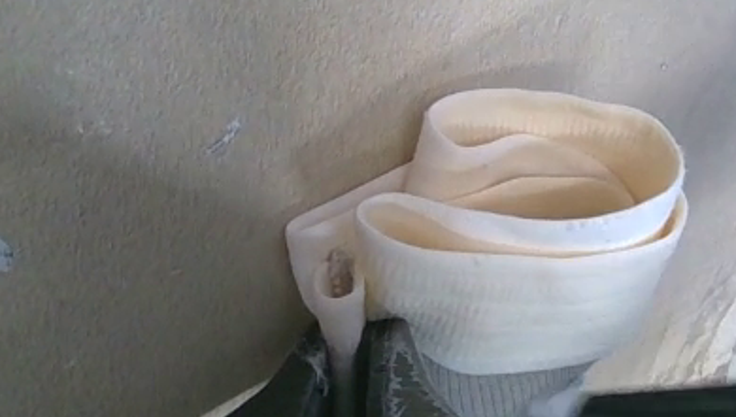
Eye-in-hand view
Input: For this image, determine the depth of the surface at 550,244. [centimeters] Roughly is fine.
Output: about 13 cm
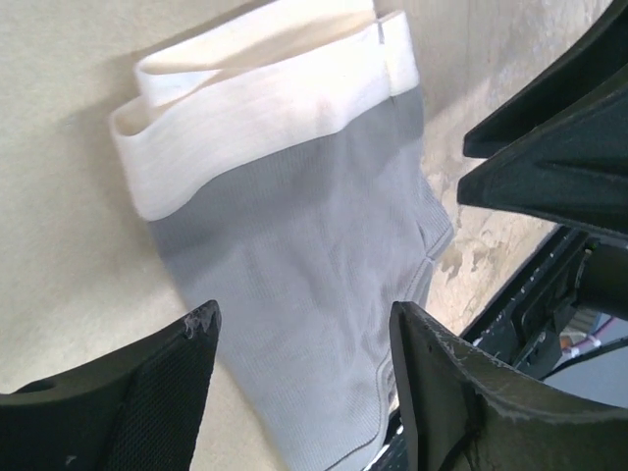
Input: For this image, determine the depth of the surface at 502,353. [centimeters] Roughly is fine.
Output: about 36 cm
